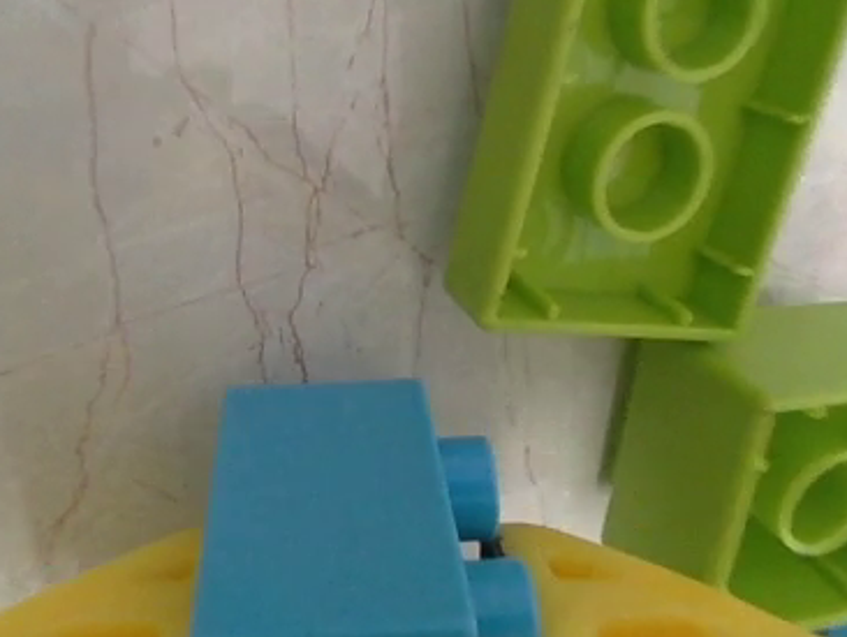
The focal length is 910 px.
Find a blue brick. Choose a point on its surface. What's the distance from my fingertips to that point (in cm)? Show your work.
Where the fingertips would meet: at (369, 578), depth ≈ 9.3 cm
Blue brick: at (341, 608), depth ≈ 6.3 cm
Forward = object depth - fingertip depth = 6.3 - 9.3 = -3.0 cm
Right of the fingertips ≈ -0.2 cm
Down from the fingertips ≈ -0.9 cm
Straight-line distance = √(forward² + right² + down²) = √((-3.0)² + (-0.2)² + (-0.9)²) = 3.1 cm
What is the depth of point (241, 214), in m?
0.09
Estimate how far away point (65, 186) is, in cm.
8.0
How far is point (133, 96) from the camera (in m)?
0.08
